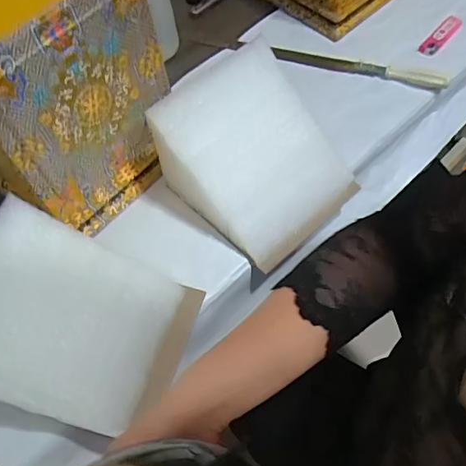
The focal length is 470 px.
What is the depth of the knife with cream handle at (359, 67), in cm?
61.3
